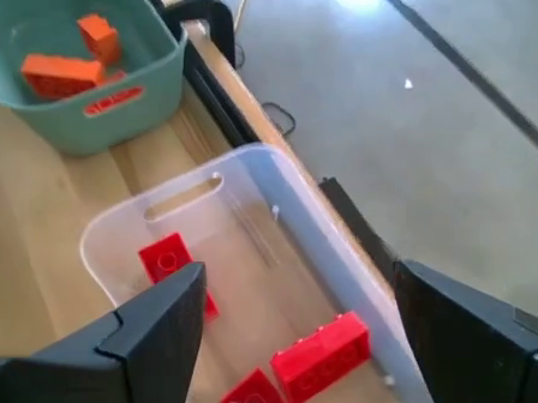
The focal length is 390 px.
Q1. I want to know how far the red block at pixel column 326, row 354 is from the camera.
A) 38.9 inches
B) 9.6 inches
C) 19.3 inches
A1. B

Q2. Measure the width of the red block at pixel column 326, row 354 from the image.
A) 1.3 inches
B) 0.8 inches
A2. A

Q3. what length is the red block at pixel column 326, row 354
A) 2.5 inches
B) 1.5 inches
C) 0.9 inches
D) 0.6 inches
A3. A

